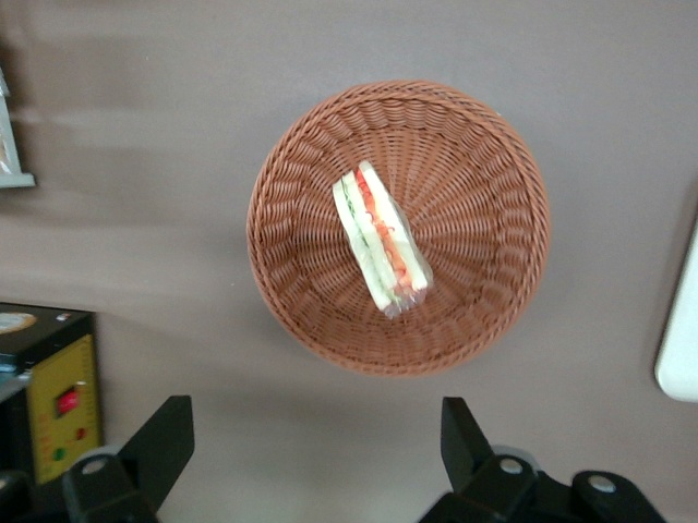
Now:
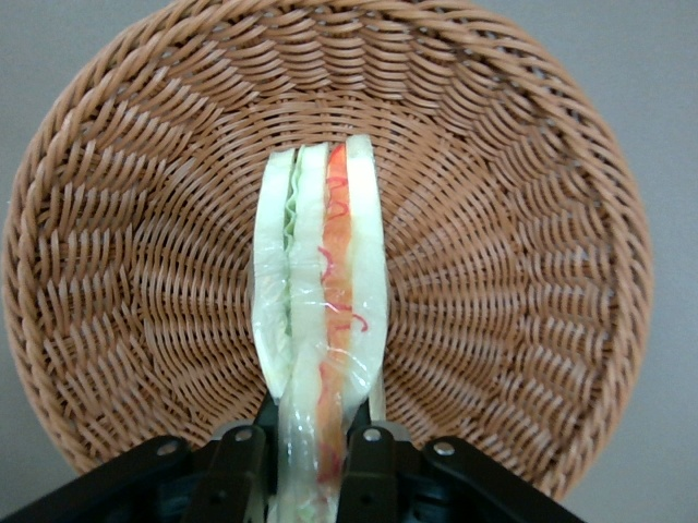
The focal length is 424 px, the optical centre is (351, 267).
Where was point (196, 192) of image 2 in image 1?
[312, 208]
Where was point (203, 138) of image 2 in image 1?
[306, 183]
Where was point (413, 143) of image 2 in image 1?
[402, 141]
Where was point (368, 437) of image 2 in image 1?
on the gripper
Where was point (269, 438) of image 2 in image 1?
on the gripper
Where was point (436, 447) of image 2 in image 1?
on the gripper
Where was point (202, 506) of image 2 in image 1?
on the gripper
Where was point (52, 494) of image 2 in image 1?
on the gripper
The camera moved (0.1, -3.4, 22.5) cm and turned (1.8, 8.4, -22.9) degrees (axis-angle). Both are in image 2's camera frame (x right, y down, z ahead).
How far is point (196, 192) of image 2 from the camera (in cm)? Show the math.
Match in image 1: (312, 208)
Lens distortion: small
Without the rotation = (312, 208) rotated by (-1.8, -8.4, 22.9) degrees = (274, 197)
Disparity in x = 274 - 196 = 78 px
Pixels from centre = 274 - 351 = -77 px
Depth = (focal length * move right - pixels from centre * move ahead) / disparity = (424 * 0.1 - (-77) * 22.5) / 78 = (42.4 - (-1732.5)) / 78 = 1774.9 / 78 = 22.8 cm
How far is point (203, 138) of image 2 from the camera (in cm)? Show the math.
Match in image 1: (306, 183)
Lens distortion: small
Without the rotation = (306, 183) rotated by (-1.8, -8.4, 22.9) degrees = (278, 171)
Disparity in x = 278 - 203 = 75 px
Pixels from centre = 278 - 351 = -73 px
Depth = (focal length * move right - pixels from centre * move ahead) / disparity = (424 * 0.1 - (-73) * 22.5) / 75 = (42.4 - (-1642.5)) / 75 = 1684.9 / 75 = 22.5 cm
